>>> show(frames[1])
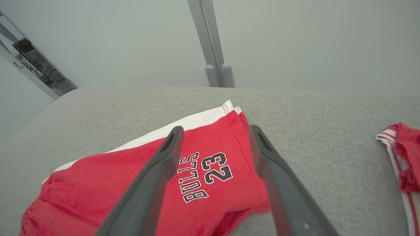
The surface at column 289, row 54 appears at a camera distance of 53.0 cm.
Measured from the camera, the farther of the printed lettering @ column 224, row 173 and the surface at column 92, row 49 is the surface at column 92, row 49.
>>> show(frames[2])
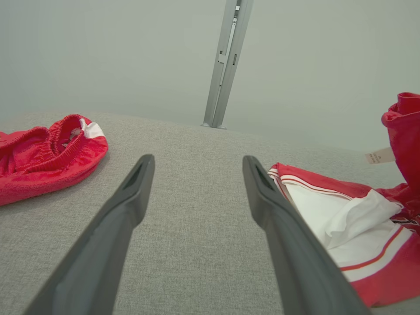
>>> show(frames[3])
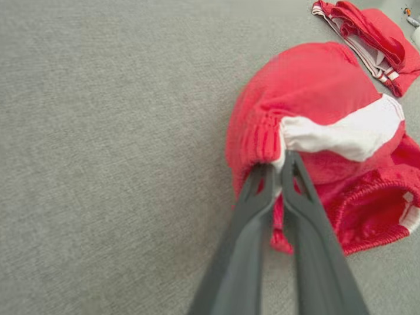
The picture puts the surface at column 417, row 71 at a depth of 44.5 cm.
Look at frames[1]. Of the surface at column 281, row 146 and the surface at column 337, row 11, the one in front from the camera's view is the surface at column 281, row 146.
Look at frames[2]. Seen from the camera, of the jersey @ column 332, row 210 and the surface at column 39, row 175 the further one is the jersey @ column 332, row 210.
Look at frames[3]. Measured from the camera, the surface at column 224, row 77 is 26.8 cm away.
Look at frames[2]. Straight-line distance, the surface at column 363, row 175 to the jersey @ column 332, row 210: 19.4 cm.
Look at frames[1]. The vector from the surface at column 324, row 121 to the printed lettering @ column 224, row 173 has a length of 16.1 cm.
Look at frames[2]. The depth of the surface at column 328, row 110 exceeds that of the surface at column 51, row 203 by 62.3 cm.
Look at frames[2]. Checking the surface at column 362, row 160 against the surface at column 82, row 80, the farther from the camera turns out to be the surface at column 82, row 80.
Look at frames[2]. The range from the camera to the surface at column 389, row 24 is 70.3 cm.
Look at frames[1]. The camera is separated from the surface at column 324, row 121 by 22.7 cm.
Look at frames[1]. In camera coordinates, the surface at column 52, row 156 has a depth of 31.2 cm.
